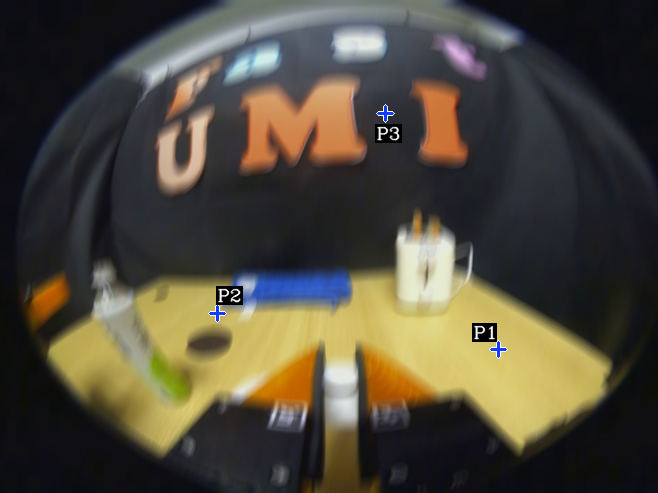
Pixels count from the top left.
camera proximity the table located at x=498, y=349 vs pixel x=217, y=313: the table located at x=498, y=349
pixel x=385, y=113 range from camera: 531 mm
